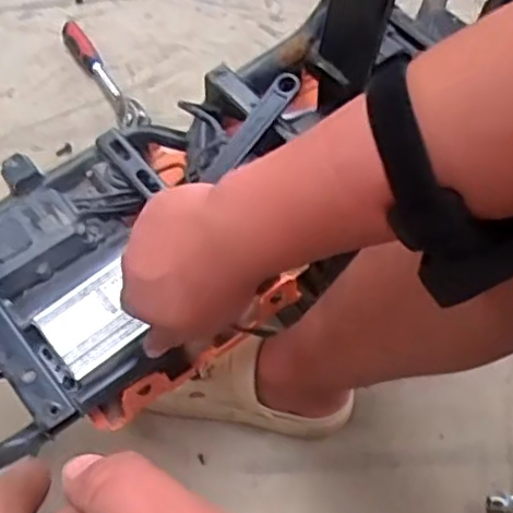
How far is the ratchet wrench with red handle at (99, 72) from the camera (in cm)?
105.3
